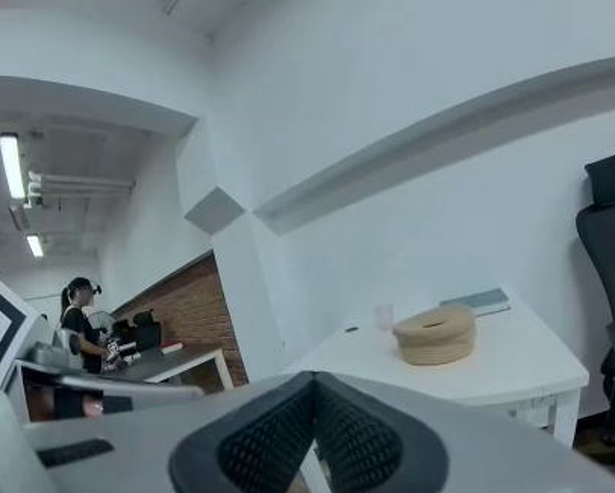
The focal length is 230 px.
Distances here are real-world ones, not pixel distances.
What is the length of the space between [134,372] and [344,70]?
2.169 meters

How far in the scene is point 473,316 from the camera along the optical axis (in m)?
0.471

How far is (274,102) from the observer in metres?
1.126

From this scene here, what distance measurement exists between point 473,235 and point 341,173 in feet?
2.127

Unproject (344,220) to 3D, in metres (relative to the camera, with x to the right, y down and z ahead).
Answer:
(0.182, -0.128, 1.107)

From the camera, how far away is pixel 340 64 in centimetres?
90.2

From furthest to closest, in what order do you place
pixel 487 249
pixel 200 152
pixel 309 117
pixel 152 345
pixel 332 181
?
pixel 152 345 → pixel 200 152 → pixel 332 181 → pixel 309 117 → pixel 487 249

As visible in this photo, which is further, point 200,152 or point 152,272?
point 152,272

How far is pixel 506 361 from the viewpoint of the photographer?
356 mm

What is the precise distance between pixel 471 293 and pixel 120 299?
519.0 cm

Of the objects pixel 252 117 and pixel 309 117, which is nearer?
pixel 309 117

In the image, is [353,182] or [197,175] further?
[197,175]

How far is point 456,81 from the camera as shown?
647mm

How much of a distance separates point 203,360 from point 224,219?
3.161 feet

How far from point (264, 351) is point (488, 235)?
1244mm

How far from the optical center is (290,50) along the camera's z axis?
1055mm

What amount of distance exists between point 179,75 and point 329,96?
111.1 cm

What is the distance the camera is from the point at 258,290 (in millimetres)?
1214

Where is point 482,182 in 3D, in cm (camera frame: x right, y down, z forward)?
(68.5, -25.9, 75.4)

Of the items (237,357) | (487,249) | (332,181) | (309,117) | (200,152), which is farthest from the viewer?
(237,357)

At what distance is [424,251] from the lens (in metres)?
0.899

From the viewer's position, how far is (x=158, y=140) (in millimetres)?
2178

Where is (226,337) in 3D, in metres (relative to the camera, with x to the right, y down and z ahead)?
(-0.692, 0.768, 1.791)
